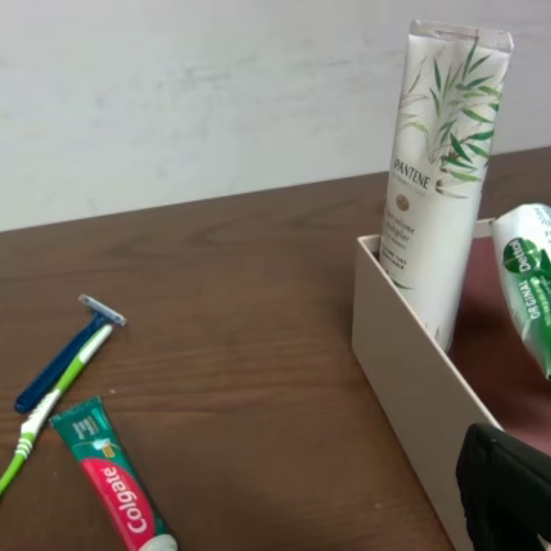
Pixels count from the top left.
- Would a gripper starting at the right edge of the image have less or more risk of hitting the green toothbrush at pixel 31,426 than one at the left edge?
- Less.
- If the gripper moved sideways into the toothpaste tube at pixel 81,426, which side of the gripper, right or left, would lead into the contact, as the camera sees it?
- Left.
